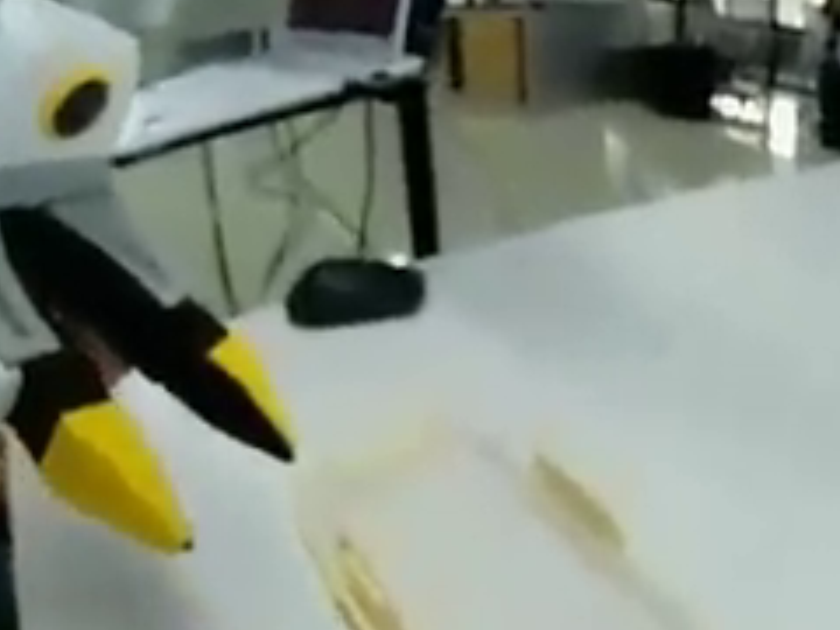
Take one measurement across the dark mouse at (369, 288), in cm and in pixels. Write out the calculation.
Actual size ≈ 10.1 cm
Endpoints: (283, 298), (426, 282)
Size in the image = √((426 − 283)² + (298 − 282)²) = 144 px
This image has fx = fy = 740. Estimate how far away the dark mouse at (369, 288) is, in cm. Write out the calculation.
Depth = focal length × actual size / size in the image = 740 × 10.1 / 144 = 51.9 cm
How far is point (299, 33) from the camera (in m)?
0.74
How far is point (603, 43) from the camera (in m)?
4.56
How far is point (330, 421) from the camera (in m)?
0.41
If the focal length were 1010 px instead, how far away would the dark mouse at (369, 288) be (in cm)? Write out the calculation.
Depth = focal length × actual size / size in the image = 1010 × 10.1 / 144 = 70.8 cm
